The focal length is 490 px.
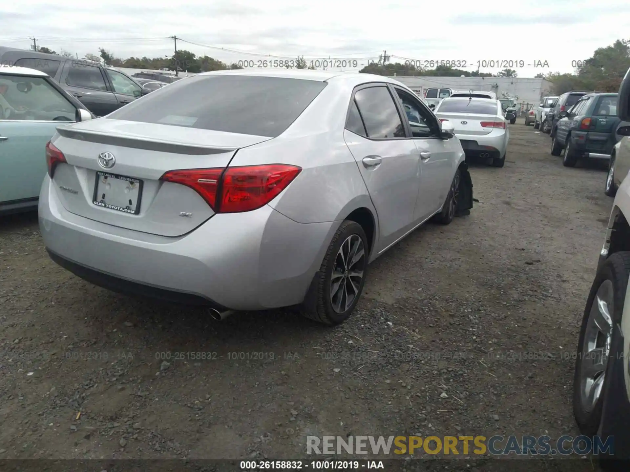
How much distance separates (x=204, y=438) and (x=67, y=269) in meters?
1.32

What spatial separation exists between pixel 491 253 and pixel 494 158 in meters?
6.23

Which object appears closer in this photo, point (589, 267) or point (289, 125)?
point (289, 125)

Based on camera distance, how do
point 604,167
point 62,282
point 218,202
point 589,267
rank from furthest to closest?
point 604,167, point 589,267, point 62,282, point 218,202

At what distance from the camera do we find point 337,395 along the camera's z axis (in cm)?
262

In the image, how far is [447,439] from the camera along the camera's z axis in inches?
92.3

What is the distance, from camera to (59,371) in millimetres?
2711

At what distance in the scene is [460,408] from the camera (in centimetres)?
255

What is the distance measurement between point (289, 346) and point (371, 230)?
1.03m

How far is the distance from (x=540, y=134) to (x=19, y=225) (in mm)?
20526

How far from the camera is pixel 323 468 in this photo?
84.9 inches

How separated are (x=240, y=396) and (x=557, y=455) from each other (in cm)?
154

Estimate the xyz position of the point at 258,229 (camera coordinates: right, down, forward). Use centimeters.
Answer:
(-28, -3, 245)

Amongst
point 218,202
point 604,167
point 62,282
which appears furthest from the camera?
point 604,167

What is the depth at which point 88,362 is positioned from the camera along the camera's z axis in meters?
2.80

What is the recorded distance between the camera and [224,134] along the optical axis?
107 inches

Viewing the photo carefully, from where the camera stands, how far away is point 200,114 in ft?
10.0

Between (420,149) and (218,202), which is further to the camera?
(420,149)

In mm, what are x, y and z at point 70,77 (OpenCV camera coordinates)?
(-4420, -2862, 8922)

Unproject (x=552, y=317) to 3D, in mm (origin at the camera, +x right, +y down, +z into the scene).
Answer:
(1713, 587, 3572)

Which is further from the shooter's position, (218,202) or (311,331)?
(311,331)

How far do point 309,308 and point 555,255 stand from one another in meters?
3.10

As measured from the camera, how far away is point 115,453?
2172 millimetres
